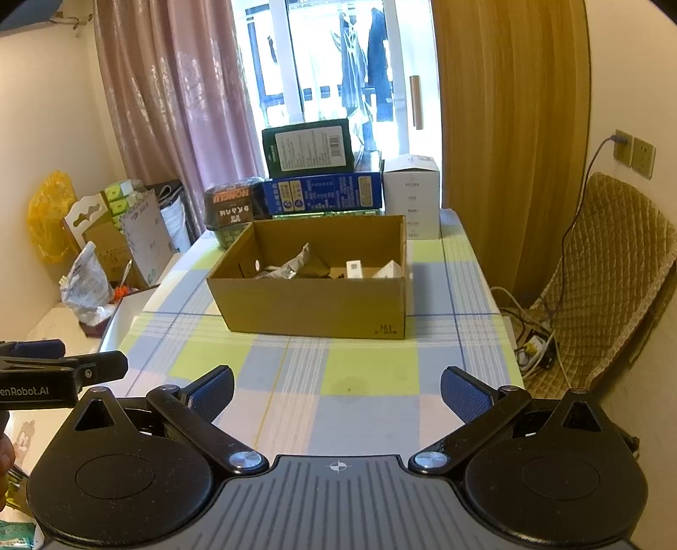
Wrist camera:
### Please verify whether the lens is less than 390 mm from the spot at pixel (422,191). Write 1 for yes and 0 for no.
0

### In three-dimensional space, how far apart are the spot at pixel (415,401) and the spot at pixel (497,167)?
Roughly 735 mm.

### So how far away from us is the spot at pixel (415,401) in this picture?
Roughly 428 mm.

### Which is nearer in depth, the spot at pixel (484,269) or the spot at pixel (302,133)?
The spot at pixel (302,133).

